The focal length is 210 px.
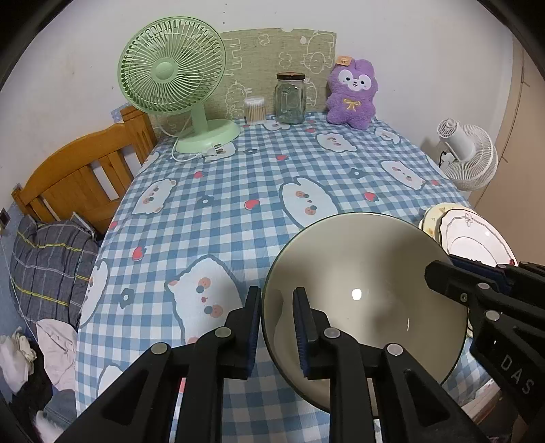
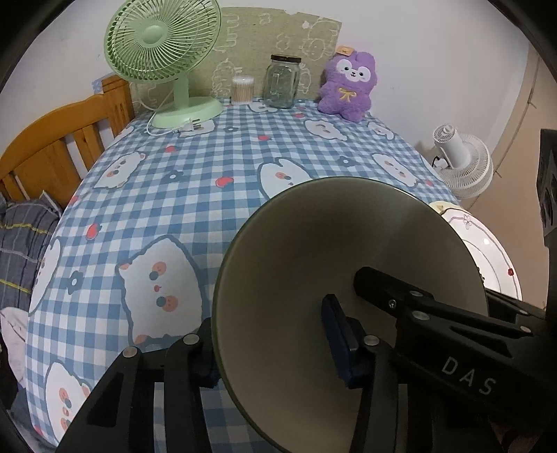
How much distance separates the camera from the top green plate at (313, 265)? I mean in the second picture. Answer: 0.116 metres
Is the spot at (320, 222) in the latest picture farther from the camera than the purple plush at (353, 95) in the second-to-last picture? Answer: no
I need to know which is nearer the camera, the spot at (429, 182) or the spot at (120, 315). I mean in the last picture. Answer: the spot at (120, 315)
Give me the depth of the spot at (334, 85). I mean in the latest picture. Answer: 0.411 metres
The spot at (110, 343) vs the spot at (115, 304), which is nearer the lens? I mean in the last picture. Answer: the spot at (110, 343)
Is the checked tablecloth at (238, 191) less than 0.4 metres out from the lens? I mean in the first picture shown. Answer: yes
